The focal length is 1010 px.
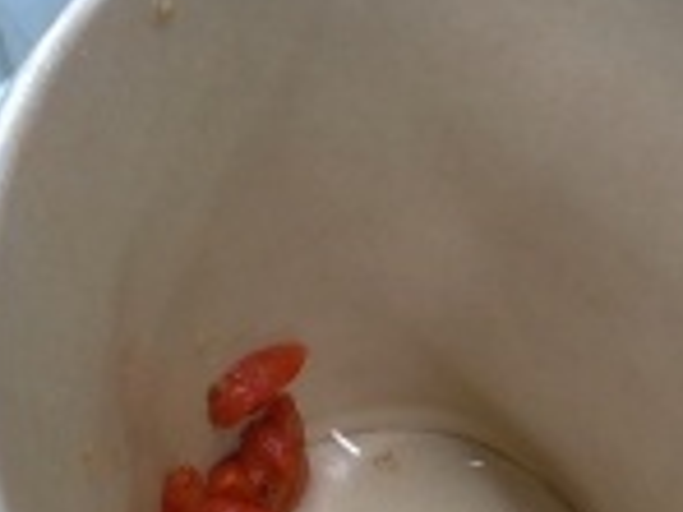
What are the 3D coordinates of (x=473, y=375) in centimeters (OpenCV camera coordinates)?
(2.2, 2.0, 16.6)

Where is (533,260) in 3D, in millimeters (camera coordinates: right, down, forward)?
(27, 1, 141)

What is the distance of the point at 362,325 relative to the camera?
6.39 inches

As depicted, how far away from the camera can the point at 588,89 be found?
11.1 centimetres

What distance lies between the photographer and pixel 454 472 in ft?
0.554

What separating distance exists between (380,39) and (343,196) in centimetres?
2.9

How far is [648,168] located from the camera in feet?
0.366

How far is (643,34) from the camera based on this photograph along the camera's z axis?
0.100 meters

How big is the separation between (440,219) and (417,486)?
0.165ft

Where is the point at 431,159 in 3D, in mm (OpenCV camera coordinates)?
(12, -13, 132)

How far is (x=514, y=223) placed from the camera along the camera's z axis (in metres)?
0.136

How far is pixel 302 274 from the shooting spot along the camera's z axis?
14.9 cm

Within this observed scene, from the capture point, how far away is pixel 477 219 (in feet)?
0.457

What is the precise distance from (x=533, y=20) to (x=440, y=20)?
10 millimetres

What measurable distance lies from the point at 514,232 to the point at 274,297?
0.119 ft

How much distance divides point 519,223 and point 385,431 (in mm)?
53

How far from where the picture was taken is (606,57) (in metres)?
0.106
